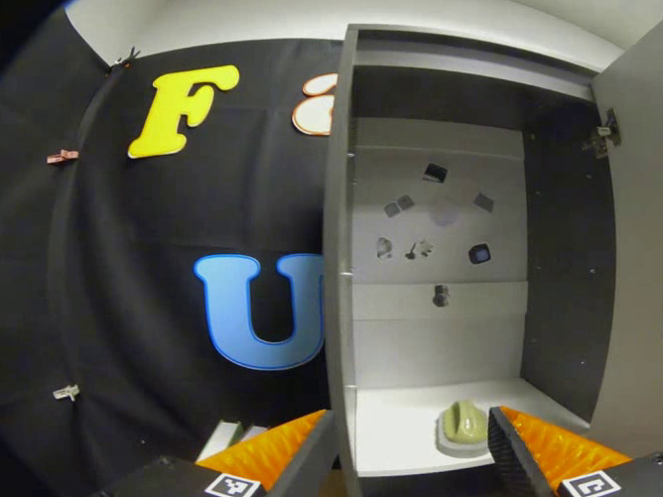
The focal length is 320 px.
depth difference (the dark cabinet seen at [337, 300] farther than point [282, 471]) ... 0.202 m
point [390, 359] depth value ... 0.573 m
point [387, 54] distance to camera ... 0.347 m
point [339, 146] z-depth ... 0.298 m
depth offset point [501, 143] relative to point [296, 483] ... 0.507 m
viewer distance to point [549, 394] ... 0.419 m
